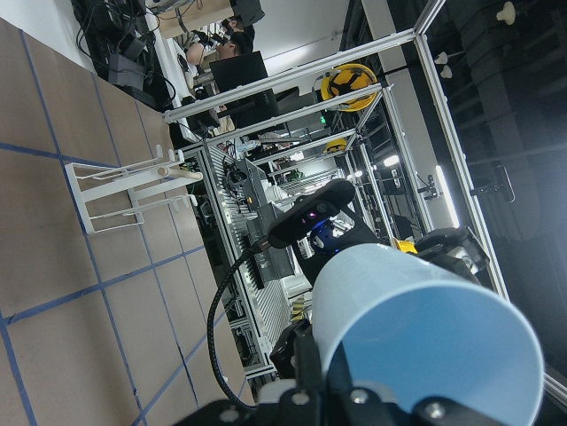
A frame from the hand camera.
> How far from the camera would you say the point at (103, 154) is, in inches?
Roughly 35.1in.
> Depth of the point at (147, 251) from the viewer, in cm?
Estimated at 96.0cm.
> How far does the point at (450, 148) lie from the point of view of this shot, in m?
About 1.340m.
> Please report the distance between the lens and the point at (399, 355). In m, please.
Somewhere near 0.192m.
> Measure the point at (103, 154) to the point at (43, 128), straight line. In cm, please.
19.0cm or so.
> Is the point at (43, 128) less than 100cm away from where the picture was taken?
yep
